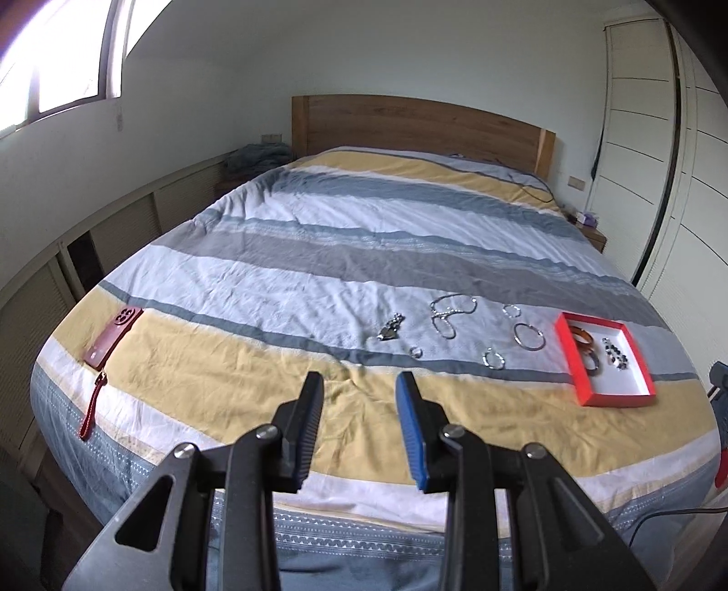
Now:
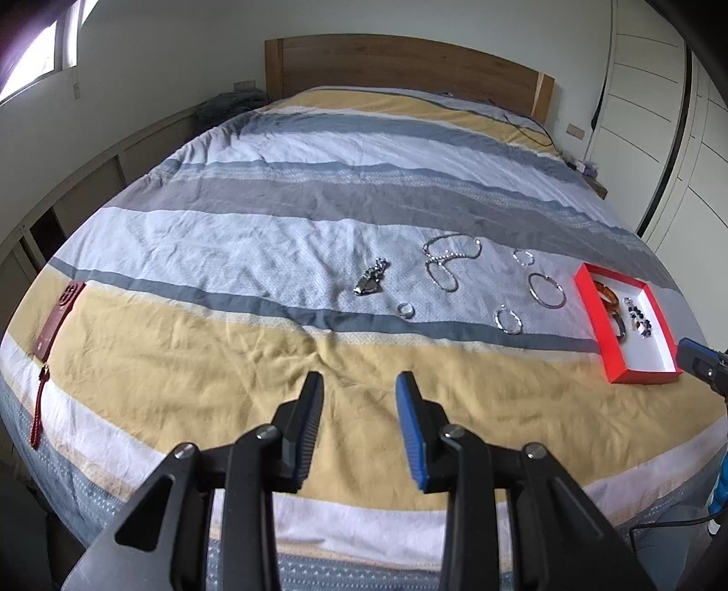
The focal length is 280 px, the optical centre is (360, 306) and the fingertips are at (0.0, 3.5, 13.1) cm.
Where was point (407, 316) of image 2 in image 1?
[416, 356]
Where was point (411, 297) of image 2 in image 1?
[419, 342]
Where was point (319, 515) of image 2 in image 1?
[351, 489]
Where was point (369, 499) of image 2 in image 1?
[389, 476]
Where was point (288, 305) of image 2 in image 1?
[329, 345]
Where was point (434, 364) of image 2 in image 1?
[435, 388]
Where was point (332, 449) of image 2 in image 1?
[363, 441]
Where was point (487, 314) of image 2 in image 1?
[477, 355]
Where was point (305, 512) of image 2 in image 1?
[341, 486]
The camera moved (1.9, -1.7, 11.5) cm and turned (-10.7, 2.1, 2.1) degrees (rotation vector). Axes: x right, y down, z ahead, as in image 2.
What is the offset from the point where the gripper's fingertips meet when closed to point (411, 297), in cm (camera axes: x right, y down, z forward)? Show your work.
In image 1: (419, 342)
Lens distortion: too large to triangulate
Depth ~ 32.2 cm
Right of the camera = (x - centre x) * depth / focal length = (411 - 360) * 32.2 / 280 = 5.9 cm
Down from the camera = (y - centre y) * depth / focal length = (297 - 306) * 32.2 / 280 = -1.0 cm
Offset = (right, down, depth) - fingertips = (5.9, -1.0, 32.2) - (0.0, 3.5, 13.1) = (5.9, -4.5, 19.1) cm
Would closing now pinch that exact spot? no
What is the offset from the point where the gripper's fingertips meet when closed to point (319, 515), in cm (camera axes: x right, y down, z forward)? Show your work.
In image 1: (351, 489)
Lens distortion: too large to triangulate
Depth ~ 17.0 cm
Right of the camera ~ -3.1 cm
Down from the camera ~ 16.2 cm
Offset = (right, down, depth) - fingertips = (-3.1, 16.2, 17.0) - (0.0, 3.5, 13.1) = (-3.1, 12.7, 3.9) cm
Would closing now pinch that exact spot? no
